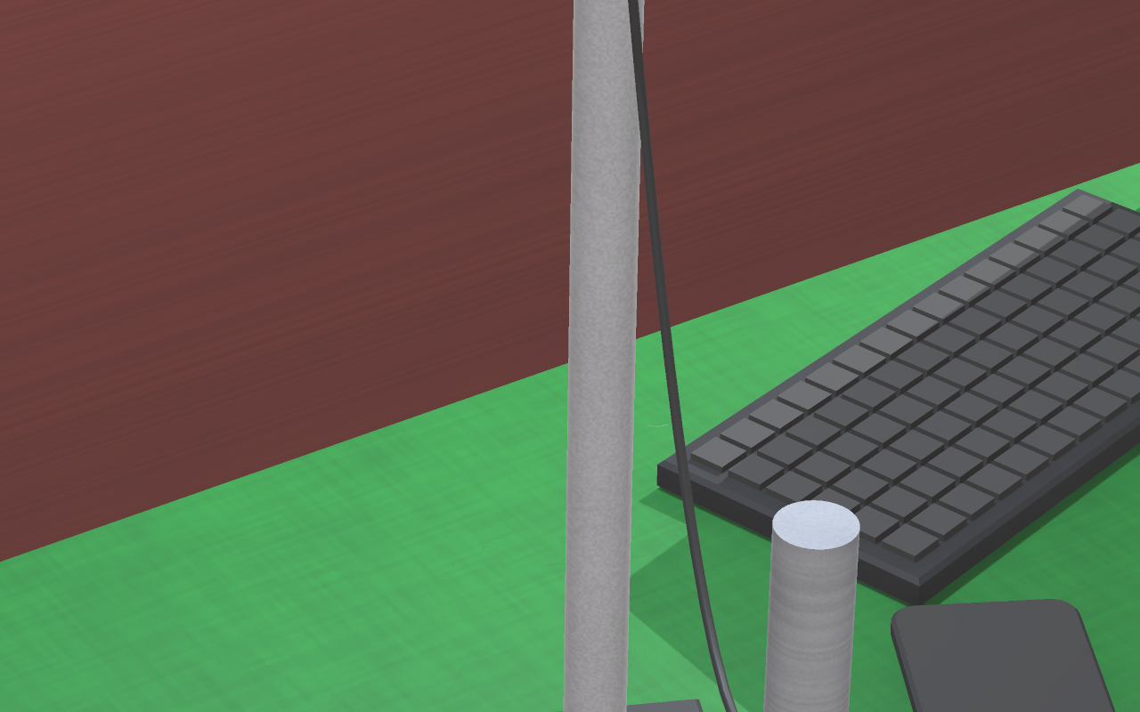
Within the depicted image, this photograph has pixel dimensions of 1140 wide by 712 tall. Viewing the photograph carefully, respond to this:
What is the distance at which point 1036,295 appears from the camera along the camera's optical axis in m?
1.71

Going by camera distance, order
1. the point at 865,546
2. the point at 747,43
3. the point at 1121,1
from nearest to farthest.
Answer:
the point at 865,546
the point at 747,43
the point at 1121,1

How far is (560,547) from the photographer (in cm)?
157.5

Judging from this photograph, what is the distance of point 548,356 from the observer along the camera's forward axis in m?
1.80

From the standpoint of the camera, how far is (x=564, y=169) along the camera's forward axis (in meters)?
1.76

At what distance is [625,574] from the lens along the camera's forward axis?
1352 millimetres

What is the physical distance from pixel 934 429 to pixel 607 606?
30.5 centimetres

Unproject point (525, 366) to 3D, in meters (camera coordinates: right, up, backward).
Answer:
(-0.020, -0.005, -1.798)

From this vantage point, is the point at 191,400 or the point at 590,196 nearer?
the point at 590,196

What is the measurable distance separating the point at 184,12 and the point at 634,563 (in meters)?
0.29

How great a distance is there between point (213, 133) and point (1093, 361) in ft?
1.24

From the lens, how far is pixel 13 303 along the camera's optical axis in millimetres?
1615

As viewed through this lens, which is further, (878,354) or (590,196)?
(878,354)

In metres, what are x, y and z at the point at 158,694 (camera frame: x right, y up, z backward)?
(-0.154, -0.127, -1.490)

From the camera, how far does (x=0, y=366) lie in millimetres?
1626

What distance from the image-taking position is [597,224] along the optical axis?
127.5 cm

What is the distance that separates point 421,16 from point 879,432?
0.856 ft

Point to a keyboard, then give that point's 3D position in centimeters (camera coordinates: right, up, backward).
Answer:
(952, 405), at (15.7, -2.0, -163.7)
